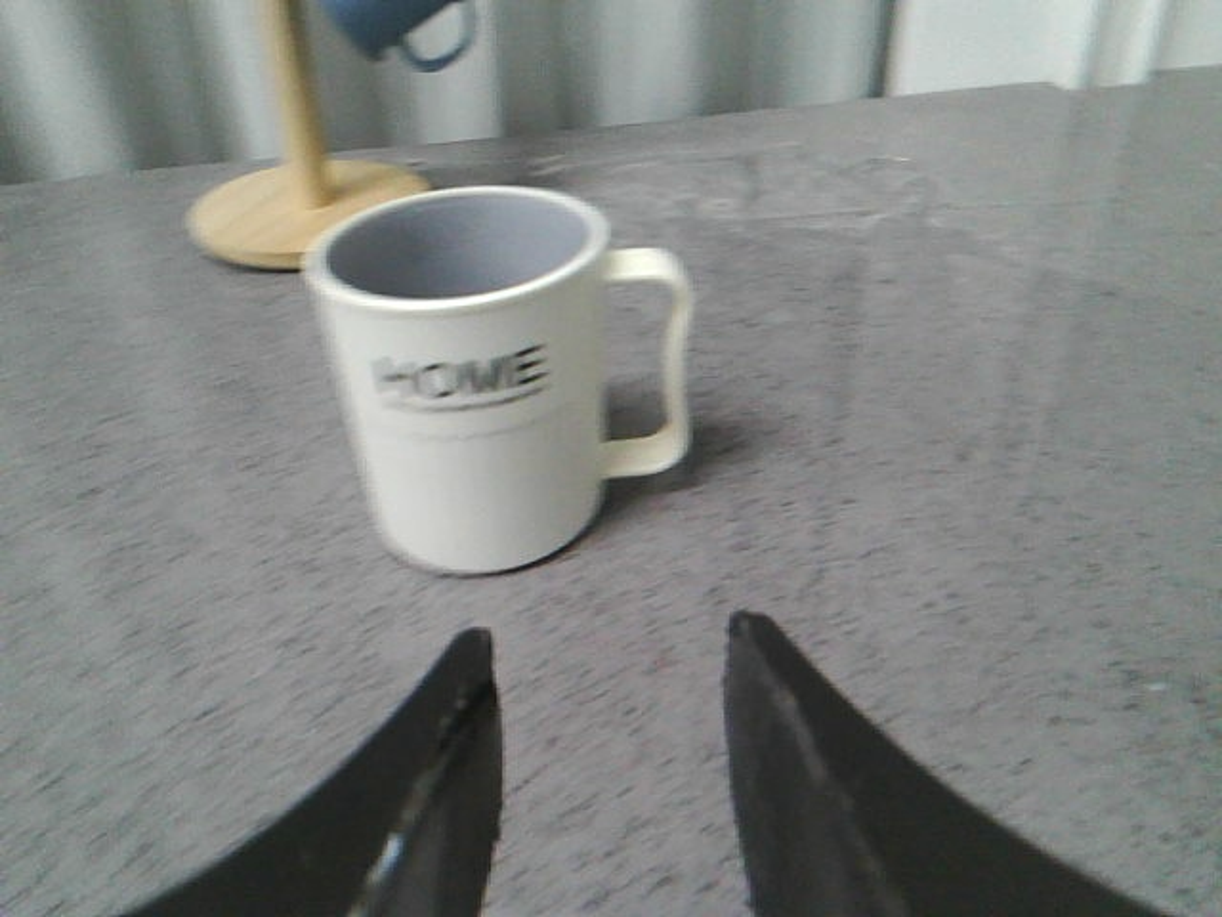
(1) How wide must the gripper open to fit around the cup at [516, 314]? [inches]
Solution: 4.2 inches
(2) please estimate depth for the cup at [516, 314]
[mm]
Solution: 233 millimeters
